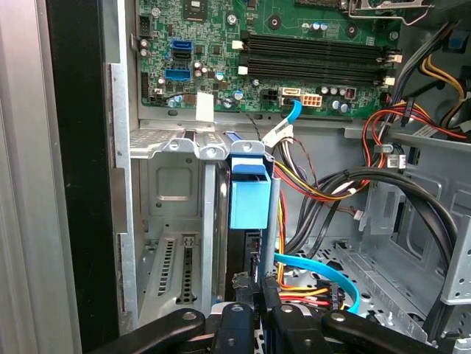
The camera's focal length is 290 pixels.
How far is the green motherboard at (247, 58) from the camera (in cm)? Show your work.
True span ~ 23.1 cm
Edge pixels: (140, 58), (390, 58)
Apparent span = 390 - 140 = 250 px
Depth = focal length * true span / apparent span = 290 * 23.1 / 250 = 26.8 cm
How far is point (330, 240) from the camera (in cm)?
34.6
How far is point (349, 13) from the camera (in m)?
0.27
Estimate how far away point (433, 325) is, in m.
0.21
